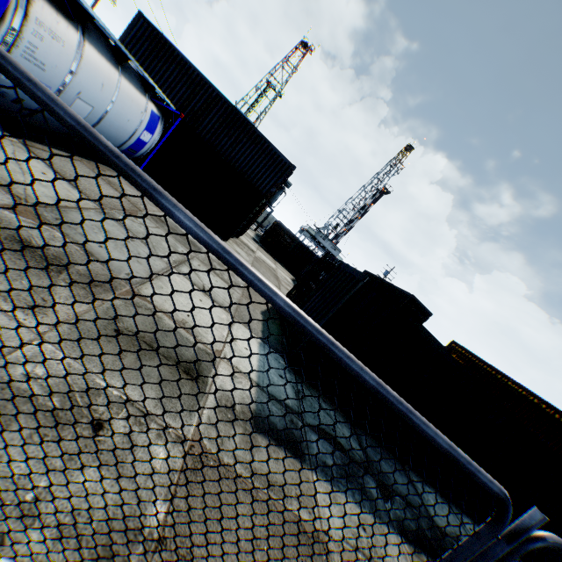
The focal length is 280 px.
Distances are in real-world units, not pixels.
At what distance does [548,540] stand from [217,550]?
2383 mm

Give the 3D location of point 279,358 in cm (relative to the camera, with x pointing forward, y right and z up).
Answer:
(711, -3, -197)

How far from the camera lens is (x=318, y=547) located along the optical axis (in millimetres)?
3262

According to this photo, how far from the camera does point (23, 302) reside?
2.95 m

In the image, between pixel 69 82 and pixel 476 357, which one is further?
pixel 476 357

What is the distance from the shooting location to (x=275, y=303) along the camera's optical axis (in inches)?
46.1

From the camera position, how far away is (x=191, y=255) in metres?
8.48

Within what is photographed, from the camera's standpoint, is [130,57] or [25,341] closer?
[25,341]

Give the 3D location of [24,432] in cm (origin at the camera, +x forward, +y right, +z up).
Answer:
(209, -191, -112)

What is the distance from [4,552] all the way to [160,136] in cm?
1154

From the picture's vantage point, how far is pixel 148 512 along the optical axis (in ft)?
7.46

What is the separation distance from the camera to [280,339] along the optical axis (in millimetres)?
8422

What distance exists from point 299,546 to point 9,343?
358 centimetres

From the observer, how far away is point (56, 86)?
5590 mm

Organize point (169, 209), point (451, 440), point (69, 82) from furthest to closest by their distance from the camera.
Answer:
point (451, 440)
point (69, 82)
point (169, 209)

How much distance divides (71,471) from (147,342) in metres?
1.88

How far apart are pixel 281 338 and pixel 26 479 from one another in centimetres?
689

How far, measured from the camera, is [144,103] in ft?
27.8

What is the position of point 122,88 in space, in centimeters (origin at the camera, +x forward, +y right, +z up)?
(725, -409, 497)

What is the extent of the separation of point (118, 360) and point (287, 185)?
110 ft

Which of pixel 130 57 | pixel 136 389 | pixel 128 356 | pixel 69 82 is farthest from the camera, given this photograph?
pixel 130 57

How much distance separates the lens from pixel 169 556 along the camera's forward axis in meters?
2.14

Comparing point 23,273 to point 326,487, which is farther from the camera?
point 326,487
